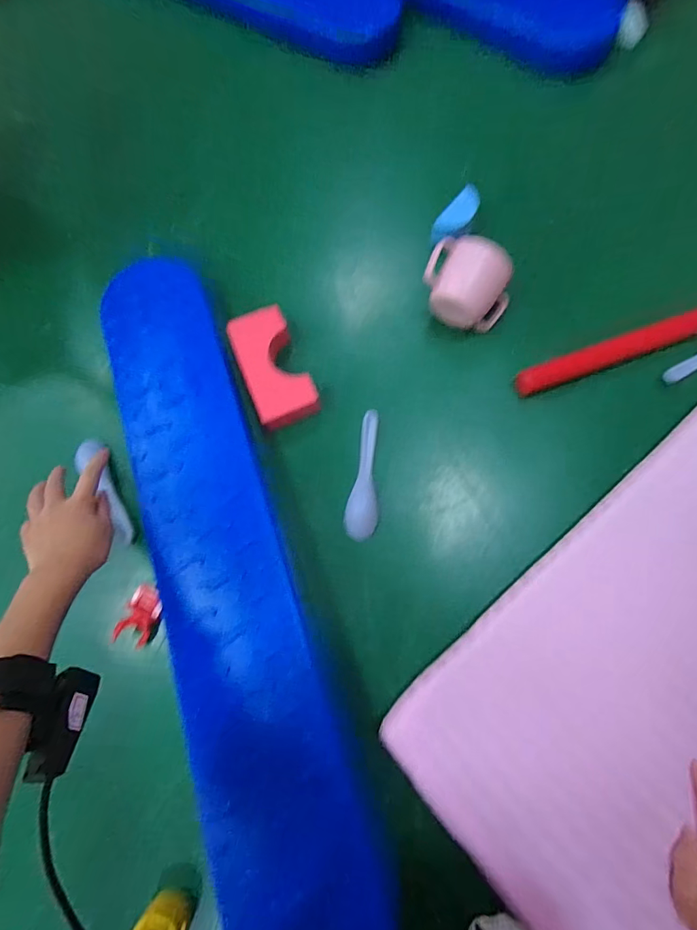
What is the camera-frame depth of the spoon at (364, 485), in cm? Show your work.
Edge pixels: (366, 412), (366, 540)
True span parallel to the image plane ≈ 15.0 cm
Apparent span = 540 - 412 = 128 px
Focal length ≈ 440 px
Distance = focal length * true span / apparent span = 440 * 15.0 / 128 = 51.6 cm
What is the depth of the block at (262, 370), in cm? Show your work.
Edge pixels: (251, 312), (294, 422)
True span parallel to the image plane ≈ 14.7 cm
Apparent span = sqrt((294 - 251)^2 + (422 - 312)^2) = 118 px
Distance = focal length * true span / apparent span = 440 * 14.7 / 118 = 54.8 cm
